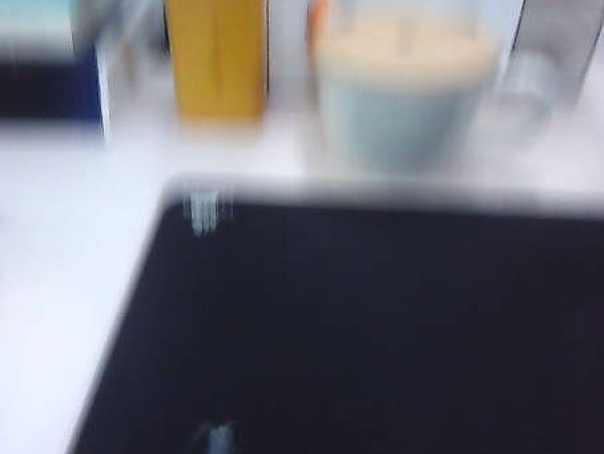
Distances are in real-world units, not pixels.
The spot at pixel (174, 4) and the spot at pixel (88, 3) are 9.0 centimetres apart.
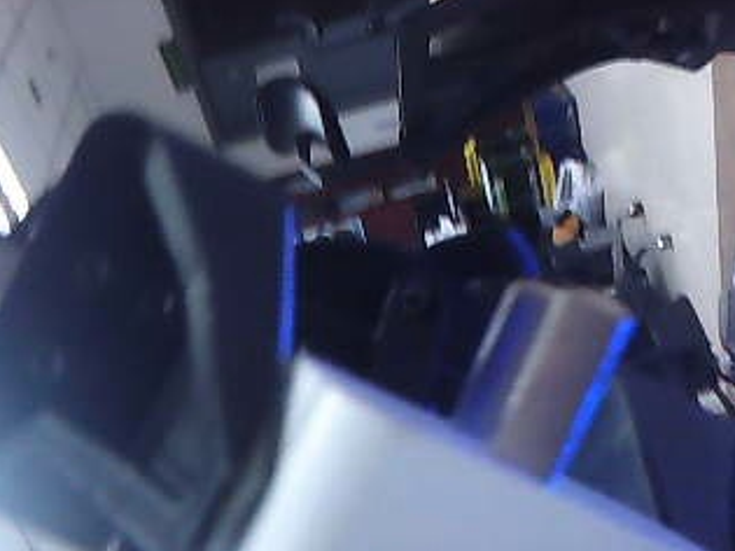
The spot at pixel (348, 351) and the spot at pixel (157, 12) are 662.6 centimetres apart.
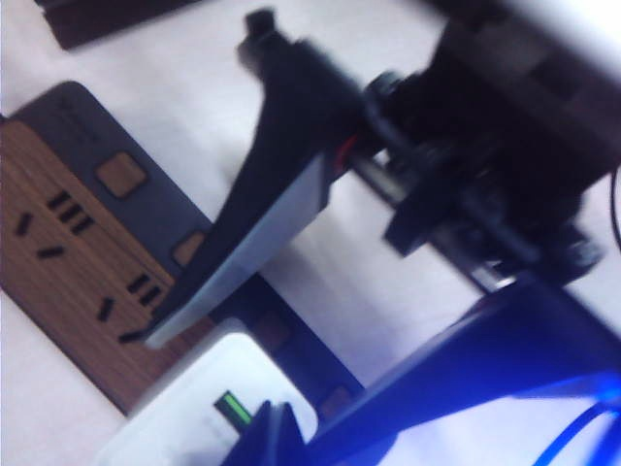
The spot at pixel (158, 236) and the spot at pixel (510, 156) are 12.6 centimetres apart.
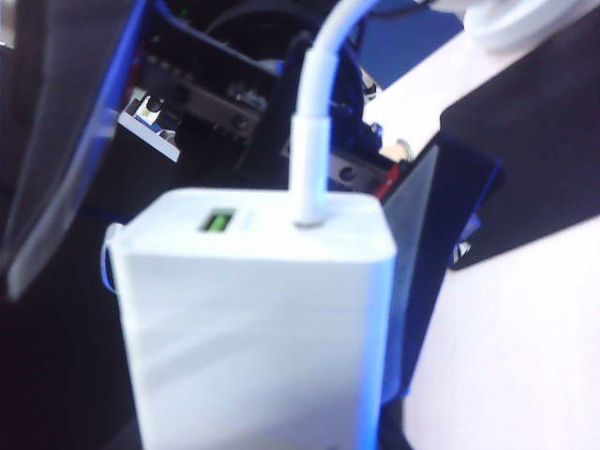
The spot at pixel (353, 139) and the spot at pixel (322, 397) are 10.8 centimetres apart.
